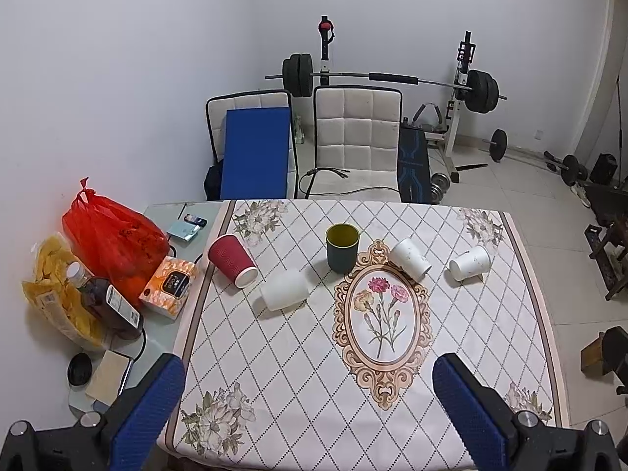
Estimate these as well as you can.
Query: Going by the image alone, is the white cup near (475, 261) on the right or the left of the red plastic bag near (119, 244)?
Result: right
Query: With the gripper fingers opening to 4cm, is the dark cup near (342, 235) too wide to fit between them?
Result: yep
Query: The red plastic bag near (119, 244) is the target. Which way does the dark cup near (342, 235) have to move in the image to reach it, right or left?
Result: left
